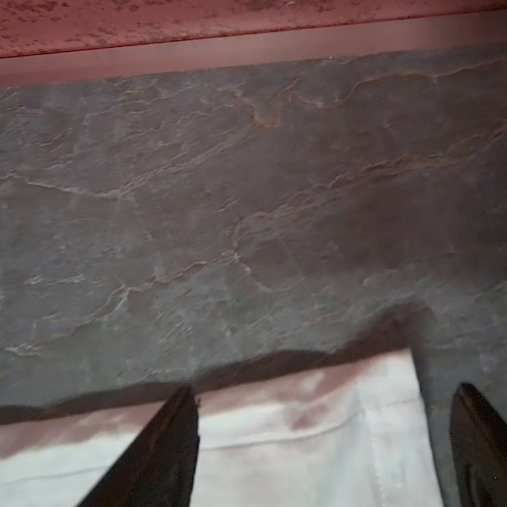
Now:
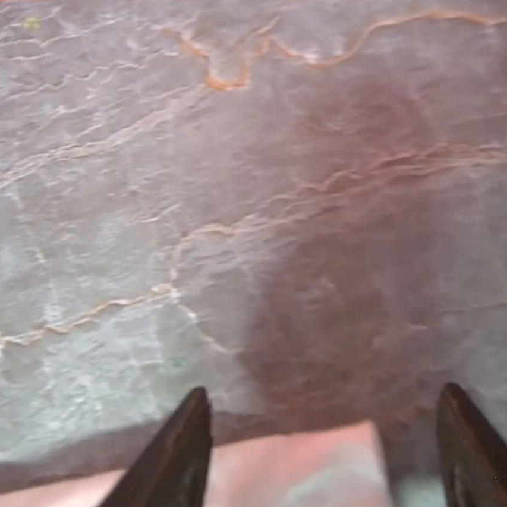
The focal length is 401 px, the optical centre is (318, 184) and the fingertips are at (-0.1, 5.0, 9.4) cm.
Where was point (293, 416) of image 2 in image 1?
[313, 329]
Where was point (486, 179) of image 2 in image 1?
[434, 176]
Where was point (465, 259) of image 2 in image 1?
[421, 227]
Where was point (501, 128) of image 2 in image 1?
[442, 143]
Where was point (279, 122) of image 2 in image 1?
[300, 145]
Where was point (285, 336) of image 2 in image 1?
[307, 280]
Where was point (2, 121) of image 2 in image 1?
[122, 153]
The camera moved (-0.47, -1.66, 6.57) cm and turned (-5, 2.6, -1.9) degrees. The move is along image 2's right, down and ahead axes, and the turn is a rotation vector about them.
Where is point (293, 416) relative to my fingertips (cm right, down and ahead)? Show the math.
Match in image 1: (313, 329)
Lens distortion: small
Corrected for the turn = (313, 329) rotated by (5, -2.6, 1.9) degrees = (291, 290)
Parallax in y = 290 - 416 = -126 px
Pixels from centre = 290 - 184 = 106 px
Depth = (focal length * move down - pixels from centre * move ahead) / parallax = (401 * (-1.66) - 106 * 6.57) / (-126) = (-665.66 - 696.42) / (-126) = -1362.08 / (-126) = 10.8 cm
Right of the camera ~ -0.7 cm
Down from the camera ~ 5.9 cm
Offset = (right, down, depth) - fingertips = (-0.7, 5.9, 10.8) - (-0.1, 5.0, 9.4) = (-0.6, 0.9, 1.4) cm
Would the fingertips close on that exact spot? maybe
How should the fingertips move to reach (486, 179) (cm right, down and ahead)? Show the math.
Match in image 1: (434, 176)
Lens distortion: small
Corrected for the turn = (434, 176) rotated by (5, -2.6, 1.9) degrees = (416, 145)
Parallax in x = 416 - 486 = -70 px
Pixels from centre = 416 - 318 = 98 px
Depth = (focal length * move right - pixels from centre * move ahead) / parallax = (401 * (-0.47) - 98 * 6.57) / (-70) = (-188.47 - 643.86) / (-70) = -832.33 / (-70) = 11.9 cm
Right of the camera = (x - centre x) * depth / focal length = (486 - 318) * 11.9 / 401 = 5.0 cm
Down from the camera = (y - centre y) * depth / focal length = (179 - 184) * 11.9 / 401 = -0.1 cm
Offset = (right, down, depth) - fingertips = (5.0, -0.1, 11.9) - (-0.1, 5.0, 9.4) = (5.1, -5.1, 2.5) cm
Would the fingertips close on that exact spot? no
